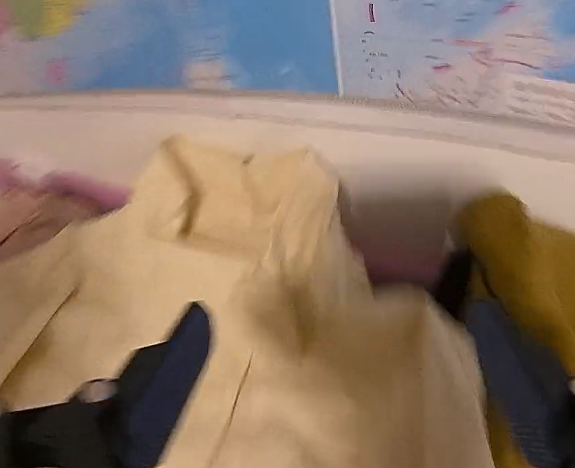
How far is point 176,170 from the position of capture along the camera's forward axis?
12.34 inches

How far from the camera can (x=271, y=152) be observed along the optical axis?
0.280 metres

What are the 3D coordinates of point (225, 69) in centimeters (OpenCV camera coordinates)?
(-4.1, -10.2, 24.6)

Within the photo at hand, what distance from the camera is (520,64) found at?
0.529 ft

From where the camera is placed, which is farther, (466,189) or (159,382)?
(466,189)

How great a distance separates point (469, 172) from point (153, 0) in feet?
0.742

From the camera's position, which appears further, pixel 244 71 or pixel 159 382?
pixel 244 71

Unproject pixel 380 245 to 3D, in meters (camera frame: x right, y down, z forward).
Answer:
(0.067, 0.009, 0.295)

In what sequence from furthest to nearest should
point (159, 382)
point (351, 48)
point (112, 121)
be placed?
point (112, 121)
point (351, 48)
point (159, 382)

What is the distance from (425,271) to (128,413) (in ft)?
0.855

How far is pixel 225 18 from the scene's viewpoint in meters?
0.219

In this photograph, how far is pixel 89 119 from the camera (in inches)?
14.07

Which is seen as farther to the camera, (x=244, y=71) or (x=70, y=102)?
(x=70, y=102)

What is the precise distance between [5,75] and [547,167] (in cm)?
54.2

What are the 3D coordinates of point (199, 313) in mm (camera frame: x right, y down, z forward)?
(-23, 20, 103)

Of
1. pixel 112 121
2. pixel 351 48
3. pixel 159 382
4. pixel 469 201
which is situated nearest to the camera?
pixel 159 382

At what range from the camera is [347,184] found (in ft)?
0.884

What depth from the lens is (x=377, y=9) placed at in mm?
177

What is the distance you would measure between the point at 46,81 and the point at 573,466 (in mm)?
463

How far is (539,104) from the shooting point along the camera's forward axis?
0.558 feet

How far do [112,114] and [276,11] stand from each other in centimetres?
20.0

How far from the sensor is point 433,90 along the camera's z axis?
0.636ft

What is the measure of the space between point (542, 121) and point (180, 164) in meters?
0.254
